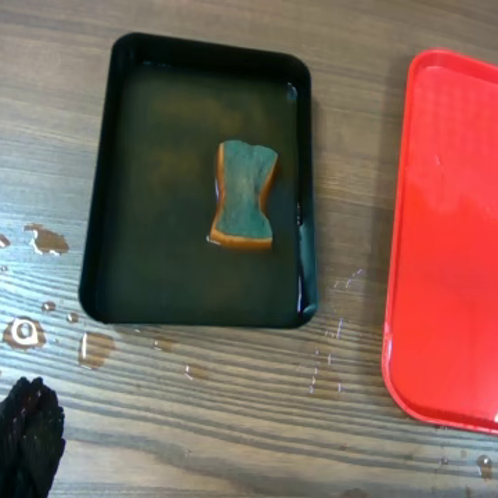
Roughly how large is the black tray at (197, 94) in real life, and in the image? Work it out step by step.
Real span ≈ 25.8 cm
Opposite edges: (194, 324), (231, 47)
Apparent span = √((231 - 194)² + (324 - 47)²) = 279 px
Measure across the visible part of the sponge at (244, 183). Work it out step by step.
Real span ≈ 9.3 cm
Opposite edges: (240, 246), (247, 144)
Apparent span = √((247 - 240)² + (246 - 144)²) = 102 px
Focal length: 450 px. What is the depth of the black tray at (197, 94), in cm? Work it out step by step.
Depth = focal length × real span / apparent span = 450 × 25.8 / 279 = 41.6 cm
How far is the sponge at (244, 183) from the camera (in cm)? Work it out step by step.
Depth = focal length × real span / apparent span = 450 × 9.3 / 102 = 41.0 cm
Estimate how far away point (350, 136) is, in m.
0.469
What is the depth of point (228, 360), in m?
0.377
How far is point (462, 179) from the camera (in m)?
0.481
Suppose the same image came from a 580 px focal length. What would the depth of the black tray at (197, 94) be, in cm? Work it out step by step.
Depth = focal length × real span / apparent span = 580 × 25.8 / 279 = 53.6 cm
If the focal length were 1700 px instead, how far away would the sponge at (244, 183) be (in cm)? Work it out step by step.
Depth = focal length × real span / apparent span = 1700 × 9.3 / 102 = 155.0 cm
